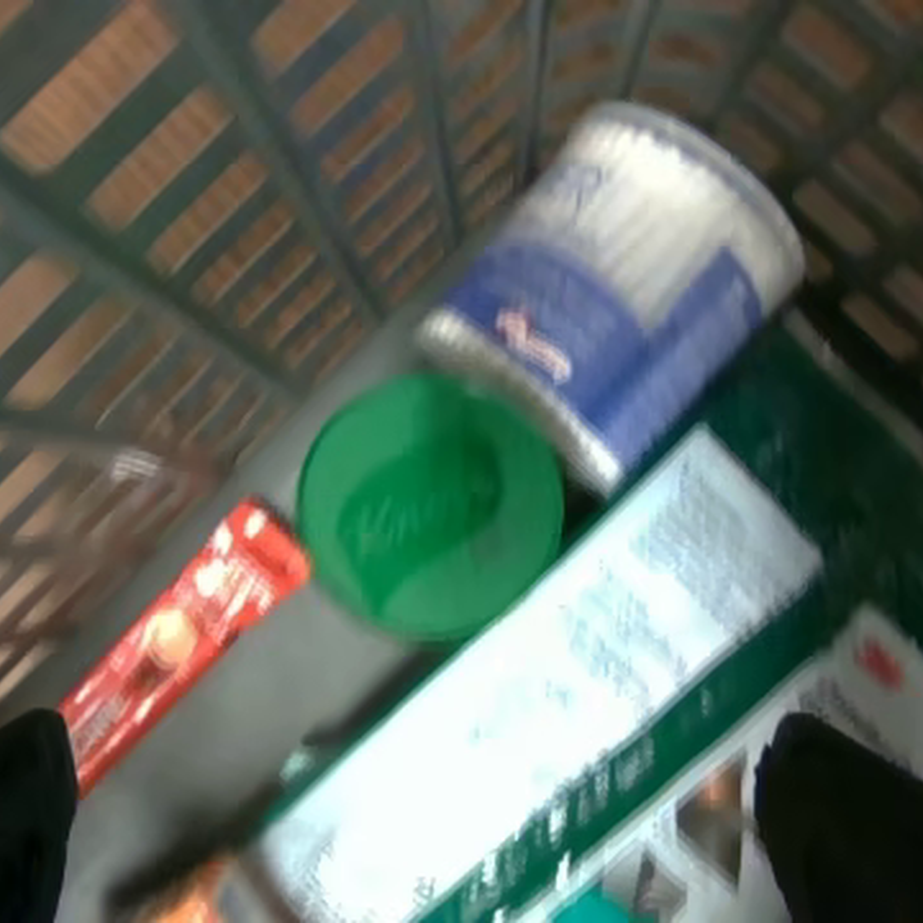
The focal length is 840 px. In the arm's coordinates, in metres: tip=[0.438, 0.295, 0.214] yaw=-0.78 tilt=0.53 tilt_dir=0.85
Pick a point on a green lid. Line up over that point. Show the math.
Green lid: at (429, 514)
Where the gripper would land: (421, 629)
Error right in the picture ≈ 0.002 m
Error up in the picture ≈ 0.028 m
Picture right, in the arm's axes = (cos(yaw), sin(yaw)) = (cos(-0.78), sin(-0.78)) = (0.711, -0.703)
Picture up, in the arm's axes = (-sin(yaw), cos(yaw)) = (0.703, 0.711)
Move = error right × picture right + error up × picture up = 0.002 × (0.711, -0.703) + 0.028 × (0.703, 0.711) = (0.021, 0.019) m
New position = tip + move = (0.438, 0.295) + (0.021, 0.019) = (0.459, 0.314) m
Distance to move = √(0.021² + 0.019²) = 0.028 m
Lined up already (within 0.02 m)? 0.028 ≥ 0.02, so no
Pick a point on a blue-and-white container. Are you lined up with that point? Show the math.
Blue-and-white container: at (621, 285)
Where the gripper would land: (421, 629)
Error right in the picture ≈ 0.050 m
Error up in the picture ≈ 0.086 m
Picture right, in the arm's axes = (cos(yaw), sin(yaw)) = (cos(-0.78), sin(-0.78)) = (0.711, -0.703)
Picture up, in the arm's axes = (-sin(yaw), cos(yaw)) = (0.703, 0.711)
Move = error right × picture right + error up × picture up = 0.050 × (0.711, -0.703) + 0.086 × (0.703, 0.711) = (0.096, 0.026) m
New position = tip + move = (0.438, 0.295) + (0.096, 0.026) = (0.534, 0.321) m
Distance to move = √(0.096² + 0.026²) = 0.099 m
Lined up (within 0.02 m)? 0.099 ≥ 0.02, so no
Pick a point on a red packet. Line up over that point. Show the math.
Red packet: at (244, 573)
Where the gripper would land: (421, 629)
Error right in the picture ≈ -0.062 m
Error up in the picture ≈ 0.009 m
Picture right, in the arm's axes = (cos(yaw), sin(yaw)) = (cos(-0.78), sin(-0.78)) = (0.711, -0.703)
Picture up, in the arm's axes = (-sin(yaw), cos(yaw)) = (0.703, 0.711)
Move = error right × picture right + error up × picture up = -0.062 × (0.711, -0.703) + 0.009 × (0.703, 0.711) = (-0.038, 0.050) m
New position = tip + move = (0.438, 0.295) + (-0.038, 0.050) = (0.400, 0.345) m
Distance to move = √((-0.038)² + 0.050²) = 0.063 m
Lined up already (within 0.02 m)? 0.063 ≥ 0.02, so no
